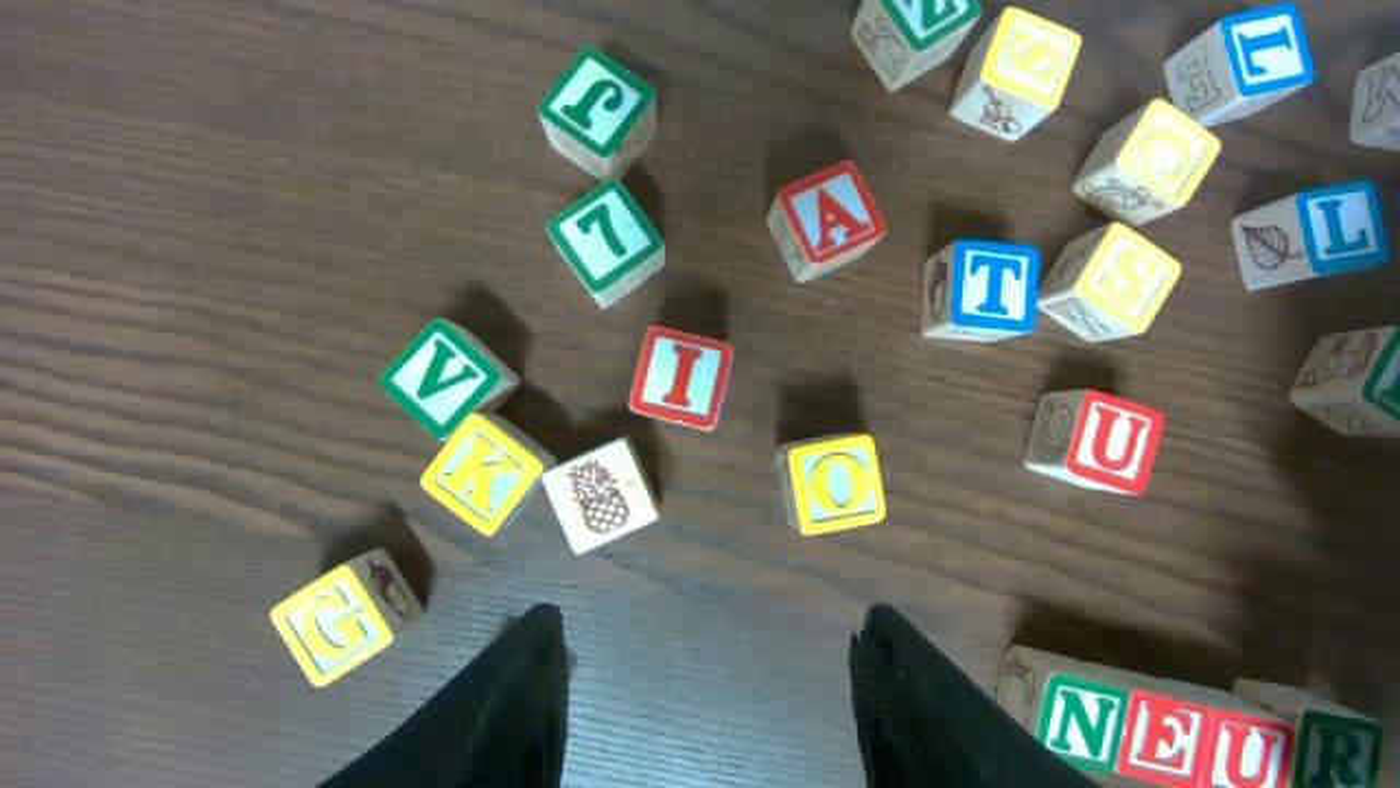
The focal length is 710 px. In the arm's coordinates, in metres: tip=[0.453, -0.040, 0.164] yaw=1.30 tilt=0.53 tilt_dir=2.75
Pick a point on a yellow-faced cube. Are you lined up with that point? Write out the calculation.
Yellow-faced cube: at (827, 467)
Spot straight below the gripper: (668, 518)
Error right in the picture: about 0.052 m
Error up in the picture: about 0.021 m
Picture right, in the arm's axes = (cos(yaw), sin(yaw)) = (cos(1.30), sin(1.30)) = (0.267, 0.964)
Picture up, in the arm's axes = (-sin(yaw), cos(yaw)) = (-0.964, 0.267)
Move = error right * picture right + error up * picture up = 0.052 * (0.267, 0.964) + 0.021 * (-0.964, 0.267) = (-0.006, 0.056) m
Goal = tip + move = (0.453, -0.040) + (-0.006, 0.056) = (0.447, 0.016) m
Length of the move = sqrt((-0.006)^2 + 0.056^2) = 0.056 m
Lined up (within 0.02 m)? 0.056 >= 0.02, so no
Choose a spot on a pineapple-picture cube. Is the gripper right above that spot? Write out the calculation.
Pineapple-picture cube: at (596, 484)
Spot straight below the gripper: (668, 518)
Error right in the picture: about -0.025 m
Error up in the picture: about 0.014 m
Picture right, in the arm's axes = (cos(yaw), sin(yaw)) = (cos(1.30), sin(1.30)) = (0.267, 0.964)
Picture up, in the arm's axes = (-sin(yaw), cos(yaw)) = (-0.964, 0.267)
Move = error right * picture right + error up * picture up = -0.025 * (0.267, 0.964) + 0.014 * (-0.964, 0.267) = (-0.020, -0.020) m
Goal = tip + move = (0.453, -0.040) + (-0.020, -0.020) = (0.433, -0.060) m
Length of the move = sqrt((-0.020)^2 + (-0.020)^2) = 0.028 m
Lined up (within 0.02 m)? 0.028 >= 0.02, so no
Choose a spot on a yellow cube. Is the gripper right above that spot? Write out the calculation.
Yellow cube: at (1116, 274)
Spot straight below the gripper: (668, 518)
Error right in the picture: about 0.155 m
Error up in the picture: about 0.089 m
Picture right, in the arm's axes = (cos(yaw), sin(yaw)) = (cos(1.30), sin(1.30)) = (0.267, 0.964)
Picture up, in the arm's axes = (-sin(yaw), cos(yaw)) = (-0.964, 0.267)
Move = error right * picture right + error up * picture up = 0.155 * (0.267, 0.964) + 0.089 * (-0.964, 0.267) = (-0.044, 0.173) m
Goal = tip + move = (0.453, -0.040) + (-0.044, 0.173) = (0.409, 0.133) m
Length of the move = sqrt((-0.044)^2 + 0.173^2) = 0.179 m
Lined up (within 0.02 m)? 0.179 >= 0.02, so no
